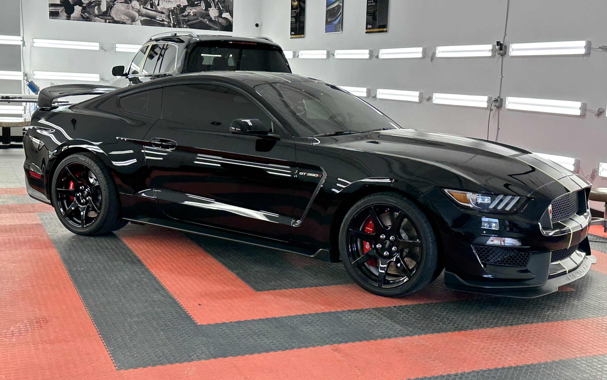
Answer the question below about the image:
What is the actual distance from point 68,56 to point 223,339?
1075cm

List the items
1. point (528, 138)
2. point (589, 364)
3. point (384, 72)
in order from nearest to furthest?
point (589, 364), point (528, 138), point (384, 72)

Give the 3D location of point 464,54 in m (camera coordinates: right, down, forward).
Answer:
(2.15, -1.80, 7.78)

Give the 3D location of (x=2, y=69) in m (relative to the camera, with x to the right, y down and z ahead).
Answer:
(-5.45, -2.17, 10.55)

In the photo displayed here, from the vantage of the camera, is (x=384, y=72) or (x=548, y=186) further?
(x=384, y=72)

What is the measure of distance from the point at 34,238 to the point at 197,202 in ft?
5.20

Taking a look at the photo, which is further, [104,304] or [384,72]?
[384,72]

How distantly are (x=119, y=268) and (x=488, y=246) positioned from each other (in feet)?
8.02

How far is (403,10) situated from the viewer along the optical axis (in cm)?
891

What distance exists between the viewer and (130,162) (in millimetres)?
4375

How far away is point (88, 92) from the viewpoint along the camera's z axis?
5.42m

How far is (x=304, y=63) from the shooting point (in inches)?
462

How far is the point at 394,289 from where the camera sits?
352 cm

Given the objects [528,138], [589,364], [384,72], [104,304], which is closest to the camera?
[589,364]

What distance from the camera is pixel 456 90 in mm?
7992

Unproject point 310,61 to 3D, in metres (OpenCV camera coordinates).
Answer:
(0.15, -2.52, 11.46)

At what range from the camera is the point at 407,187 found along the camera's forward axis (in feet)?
11.0

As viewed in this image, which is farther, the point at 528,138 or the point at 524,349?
the point at 528,138

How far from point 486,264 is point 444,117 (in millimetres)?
5231

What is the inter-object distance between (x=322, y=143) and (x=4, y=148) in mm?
8412

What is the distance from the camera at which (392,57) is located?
917 centimetres

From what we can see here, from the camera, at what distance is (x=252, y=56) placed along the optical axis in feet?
25.3

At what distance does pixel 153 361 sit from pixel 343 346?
0.92 meters
